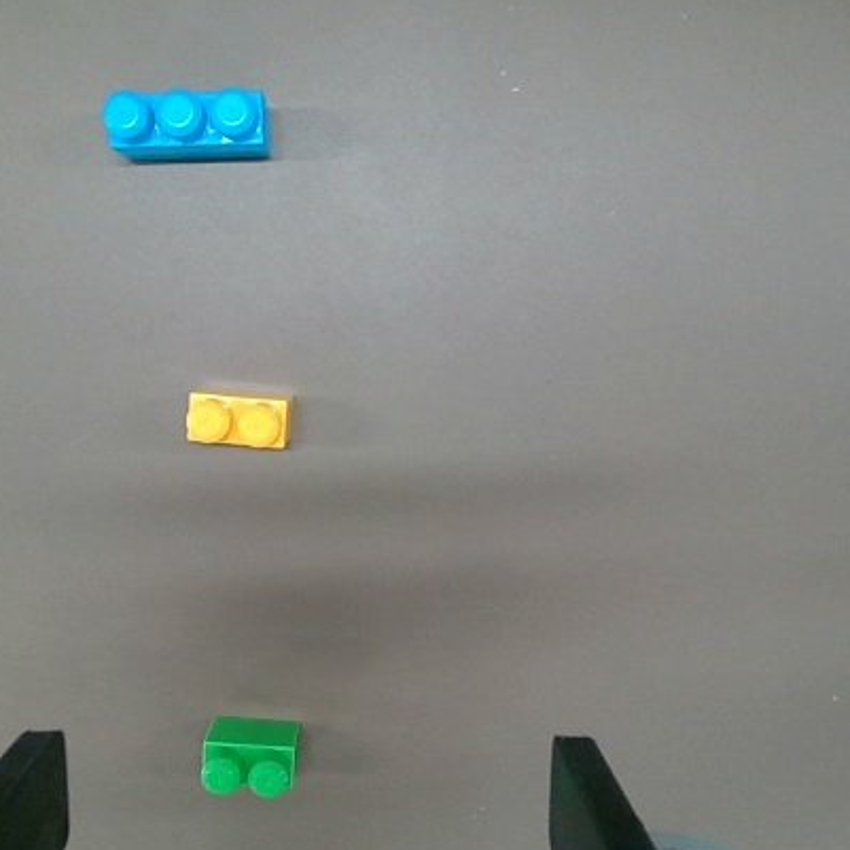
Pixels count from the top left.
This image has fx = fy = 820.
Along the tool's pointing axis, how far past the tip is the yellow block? Around 35.8 cm.
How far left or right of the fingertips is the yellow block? 7.9 cm left.
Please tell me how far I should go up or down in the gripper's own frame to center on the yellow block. 4.7 cm up.
